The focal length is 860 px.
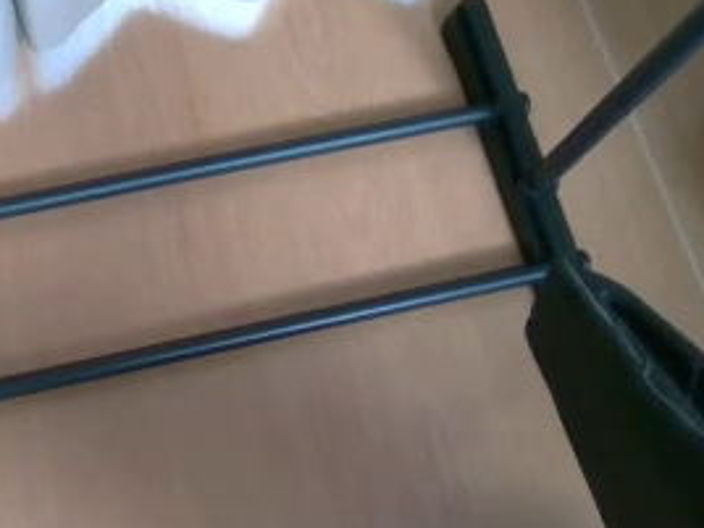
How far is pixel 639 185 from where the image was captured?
90.1 cm

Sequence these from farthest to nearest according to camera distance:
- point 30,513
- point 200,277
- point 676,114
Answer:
point 676,114, point 200,277, point 30,513

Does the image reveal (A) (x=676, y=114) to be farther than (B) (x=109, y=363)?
Yes

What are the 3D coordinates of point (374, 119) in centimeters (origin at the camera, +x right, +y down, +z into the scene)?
(1.6, -13.9, 86.8)

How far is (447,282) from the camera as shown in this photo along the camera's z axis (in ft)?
2.635

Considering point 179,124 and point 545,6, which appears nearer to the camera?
point 179,124

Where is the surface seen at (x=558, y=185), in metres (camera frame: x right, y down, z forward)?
(0.176, -0.069, 0.835)

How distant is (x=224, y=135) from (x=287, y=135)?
0.061 m

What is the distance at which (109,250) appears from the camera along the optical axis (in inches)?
29.84

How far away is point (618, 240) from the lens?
2.867 feet

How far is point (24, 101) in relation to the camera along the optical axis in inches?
31.22

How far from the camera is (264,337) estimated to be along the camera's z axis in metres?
0.749

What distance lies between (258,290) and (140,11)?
312 millimetres

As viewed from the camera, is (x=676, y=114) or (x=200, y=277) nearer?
(x=200, y=277)

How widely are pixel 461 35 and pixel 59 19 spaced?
38.9 centimetres

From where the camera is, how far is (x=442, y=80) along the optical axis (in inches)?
35.42

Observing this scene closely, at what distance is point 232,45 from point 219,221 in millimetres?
191

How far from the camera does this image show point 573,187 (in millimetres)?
885

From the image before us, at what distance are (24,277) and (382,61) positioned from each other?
412mm

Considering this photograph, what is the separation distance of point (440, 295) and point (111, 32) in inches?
16.01

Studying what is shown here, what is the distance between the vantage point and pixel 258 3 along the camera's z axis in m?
0.883

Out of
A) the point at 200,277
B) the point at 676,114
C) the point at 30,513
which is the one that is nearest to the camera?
the point at 30,513

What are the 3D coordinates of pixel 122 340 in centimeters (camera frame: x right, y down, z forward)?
(-20.2, 6.6, 73.2)
